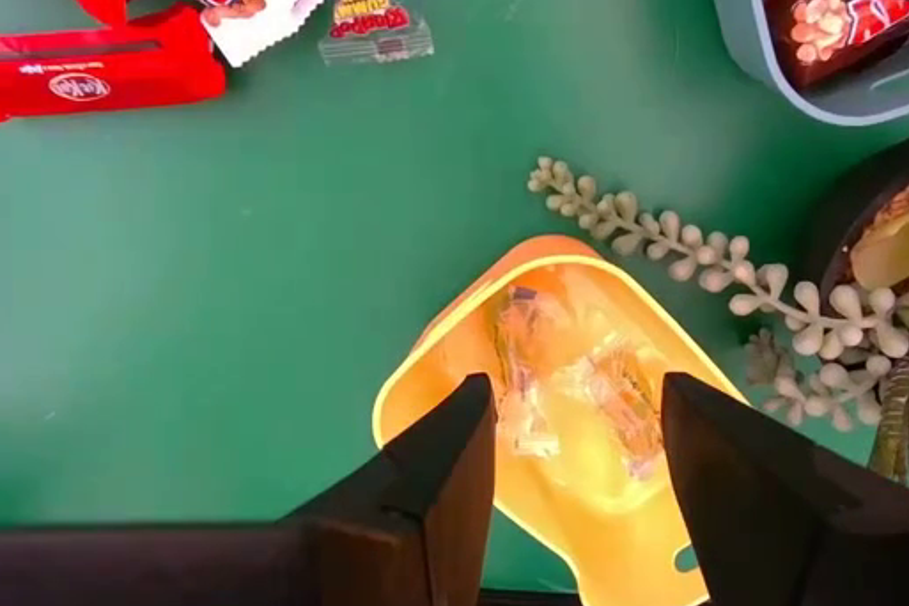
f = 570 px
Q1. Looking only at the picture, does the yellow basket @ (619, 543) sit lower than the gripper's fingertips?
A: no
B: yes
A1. B

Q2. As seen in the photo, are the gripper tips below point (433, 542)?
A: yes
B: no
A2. B

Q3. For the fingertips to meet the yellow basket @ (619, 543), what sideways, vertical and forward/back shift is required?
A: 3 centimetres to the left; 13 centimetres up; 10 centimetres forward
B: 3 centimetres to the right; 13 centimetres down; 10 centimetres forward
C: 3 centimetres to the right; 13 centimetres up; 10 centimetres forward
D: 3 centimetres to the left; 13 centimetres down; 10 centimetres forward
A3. B

